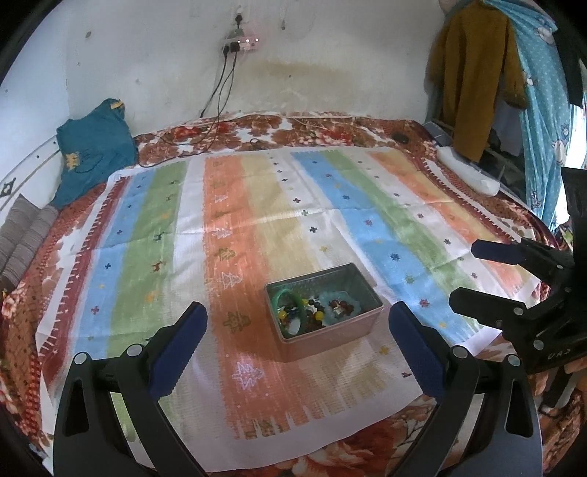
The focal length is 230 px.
Operator: The spot at pixel x=195, y=392 is how far from the camera? (in mm) Tell me briefly.
Robot: Somewhere near 218 mm.
Operator: Depth ordering question: the striped cloth at pixel x=257, y=206 in front of the white wall at pixel x=330, y=55 relative to the camera? Yes or no?
Robot: yes
Operator: Would you say the floral bedspread at pixel x=330, y=128 or the spot at pixel x=137, y=254 is farther from the camera? Answer in a sentence.
Robot: My answer is the floral bedspread at pixel x=330, y=128.
